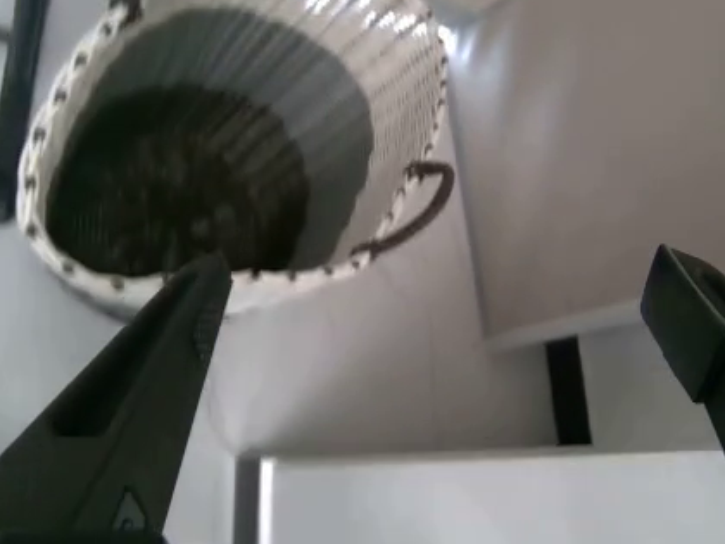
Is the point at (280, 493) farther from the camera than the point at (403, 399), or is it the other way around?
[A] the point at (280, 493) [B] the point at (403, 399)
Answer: B
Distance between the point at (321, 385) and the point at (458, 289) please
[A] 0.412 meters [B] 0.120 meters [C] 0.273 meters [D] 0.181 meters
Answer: A
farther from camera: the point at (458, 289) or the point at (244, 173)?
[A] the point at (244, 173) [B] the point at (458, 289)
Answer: B
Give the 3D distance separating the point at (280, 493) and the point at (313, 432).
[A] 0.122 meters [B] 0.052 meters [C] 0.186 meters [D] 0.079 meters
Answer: C
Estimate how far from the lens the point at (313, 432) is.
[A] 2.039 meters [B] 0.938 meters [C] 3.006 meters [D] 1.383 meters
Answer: B
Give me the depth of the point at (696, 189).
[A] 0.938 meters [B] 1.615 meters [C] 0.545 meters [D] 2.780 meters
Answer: A
